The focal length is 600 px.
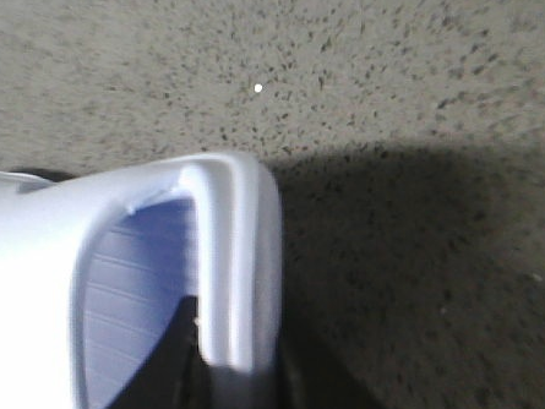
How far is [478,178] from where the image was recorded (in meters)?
0.172

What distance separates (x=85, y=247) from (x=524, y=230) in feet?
0.405

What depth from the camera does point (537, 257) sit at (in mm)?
159

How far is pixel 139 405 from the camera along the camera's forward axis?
0.077 meters

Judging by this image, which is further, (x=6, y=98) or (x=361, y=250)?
(x=6, y=98)

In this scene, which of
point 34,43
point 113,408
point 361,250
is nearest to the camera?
point 113,408

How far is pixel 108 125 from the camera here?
0.284 metres

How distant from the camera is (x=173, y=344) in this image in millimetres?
93

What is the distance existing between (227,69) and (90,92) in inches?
3.74

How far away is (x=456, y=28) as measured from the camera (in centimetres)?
18.5

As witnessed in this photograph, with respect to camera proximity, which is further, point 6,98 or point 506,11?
point 6,98

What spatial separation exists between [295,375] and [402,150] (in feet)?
0.380

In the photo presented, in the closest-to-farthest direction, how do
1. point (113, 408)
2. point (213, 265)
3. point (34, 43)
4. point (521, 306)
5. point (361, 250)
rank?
1. point (113, 408)
2. point (213, 265)
3. point (521, 306)
4. point (361, 250)
5. point (34, 43)

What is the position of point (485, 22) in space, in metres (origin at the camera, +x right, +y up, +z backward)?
(0.062, 0.053, -0.179)

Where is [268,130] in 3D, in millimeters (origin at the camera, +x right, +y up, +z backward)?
(-1, 27, -221)

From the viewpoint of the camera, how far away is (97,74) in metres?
0.299

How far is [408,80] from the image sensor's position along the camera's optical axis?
7.51 inches

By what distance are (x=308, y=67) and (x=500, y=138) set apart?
0.074 meters

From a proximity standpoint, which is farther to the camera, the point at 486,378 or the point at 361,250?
the point at 361,250

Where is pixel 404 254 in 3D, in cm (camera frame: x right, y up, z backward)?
(3.8, -1.4, -18.0)

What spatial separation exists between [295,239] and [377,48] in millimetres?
69

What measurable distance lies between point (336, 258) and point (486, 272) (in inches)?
1.79

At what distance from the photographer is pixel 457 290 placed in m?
0.169
